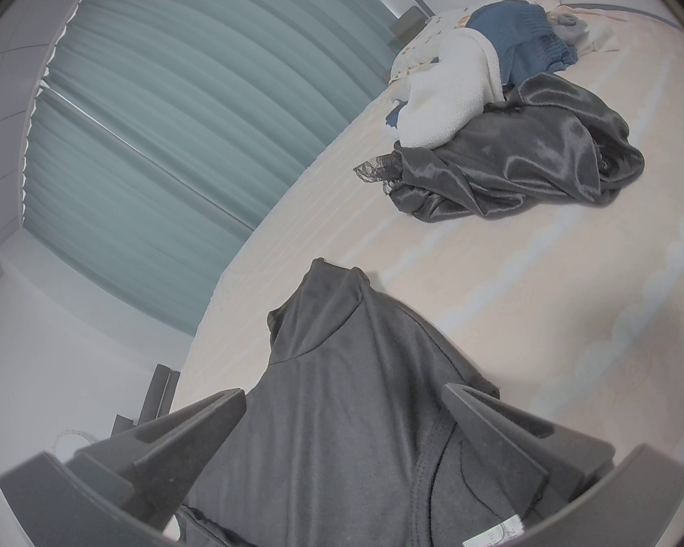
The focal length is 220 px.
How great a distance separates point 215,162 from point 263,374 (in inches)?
57.30

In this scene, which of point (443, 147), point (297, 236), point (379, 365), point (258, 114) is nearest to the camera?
point (379, 365)

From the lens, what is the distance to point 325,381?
0.613ft

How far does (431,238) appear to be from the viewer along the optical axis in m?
0.20

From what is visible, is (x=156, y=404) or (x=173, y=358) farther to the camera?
(x=173, y=358)

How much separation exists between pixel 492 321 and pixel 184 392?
0.97 metres

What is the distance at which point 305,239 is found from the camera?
447 millimetres

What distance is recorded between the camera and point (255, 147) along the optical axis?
119.4 cm

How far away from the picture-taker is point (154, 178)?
1.14m

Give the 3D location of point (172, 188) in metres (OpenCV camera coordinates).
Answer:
(-1.178, -0.607, 1.213)

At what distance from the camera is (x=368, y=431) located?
5.15 inches

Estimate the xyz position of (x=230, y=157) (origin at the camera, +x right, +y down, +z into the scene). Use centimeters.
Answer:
(-70.9, -75.1, 119.7)

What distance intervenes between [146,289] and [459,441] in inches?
98.35

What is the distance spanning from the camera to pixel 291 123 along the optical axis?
114.4cm

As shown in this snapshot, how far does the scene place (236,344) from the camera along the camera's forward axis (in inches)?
17.23

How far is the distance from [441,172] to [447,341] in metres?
0.14

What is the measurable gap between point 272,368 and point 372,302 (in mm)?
172

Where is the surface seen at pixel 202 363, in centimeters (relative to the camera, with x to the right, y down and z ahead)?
(-47.4, 30.2, 61.7)

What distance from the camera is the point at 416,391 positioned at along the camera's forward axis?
0.409 feet

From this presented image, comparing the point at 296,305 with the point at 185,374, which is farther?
the point at 185,374

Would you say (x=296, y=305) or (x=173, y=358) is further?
(x=173, y=358)

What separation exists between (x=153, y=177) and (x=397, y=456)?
6.127 feet

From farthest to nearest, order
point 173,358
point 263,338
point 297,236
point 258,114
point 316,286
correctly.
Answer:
point 173,358
point 258,114
point 297,236
point 263,338
point 316,286
